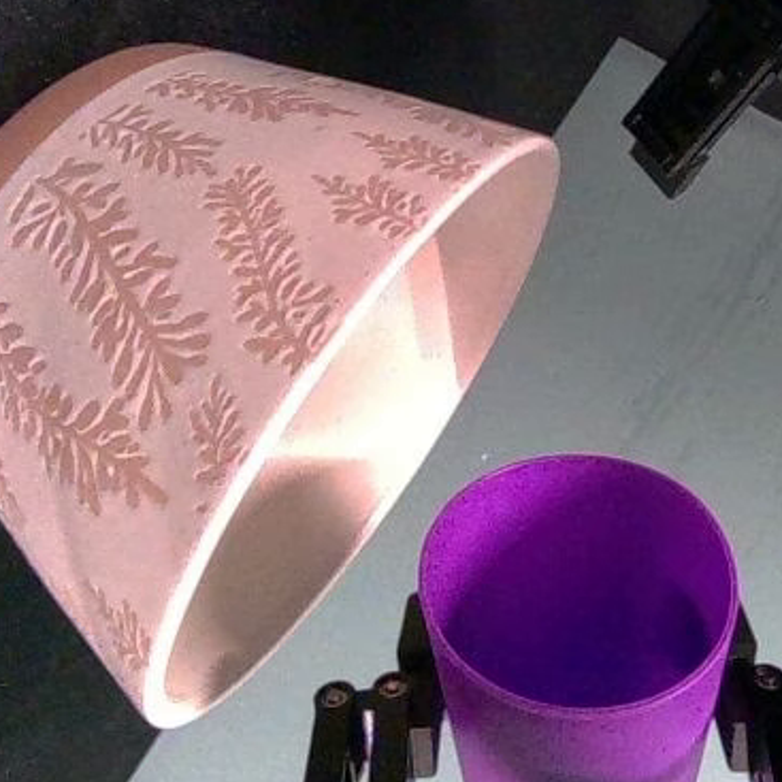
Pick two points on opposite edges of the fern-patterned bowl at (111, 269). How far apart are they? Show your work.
Actual size ≈ 10.0 cm
Opposite edges: (23, 554), (358, 86)
Size in pixels = sqrt((358 - 23)^2 + (554 - 86)^2) = 576 px
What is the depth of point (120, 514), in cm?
11.9
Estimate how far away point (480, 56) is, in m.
0.33
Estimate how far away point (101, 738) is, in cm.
38.9
